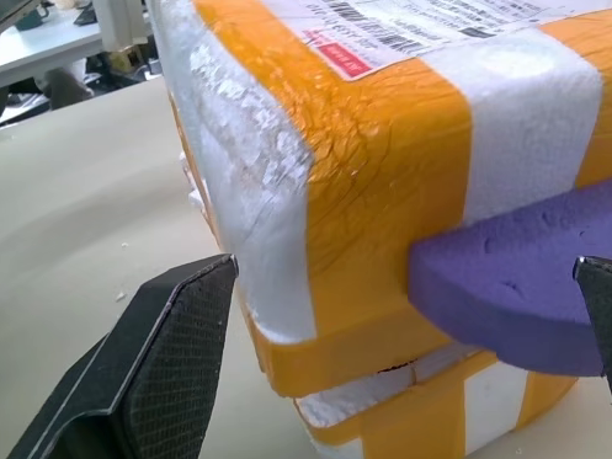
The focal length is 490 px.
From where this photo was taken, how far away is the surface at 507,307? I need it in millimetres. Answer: ~103 millimetres
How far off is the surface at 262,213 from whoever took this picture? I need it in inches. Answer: ~4.1 inches
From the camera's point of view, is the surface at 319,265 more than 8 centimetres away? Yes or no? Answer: yes
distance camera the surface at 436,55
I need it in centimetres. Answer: ~11.6 centimetres
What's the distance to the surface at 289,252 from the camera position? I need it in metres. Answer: ~0.106 metres
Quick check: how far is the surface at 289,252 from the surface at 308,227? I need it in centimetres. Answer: ~0.8 centimetres
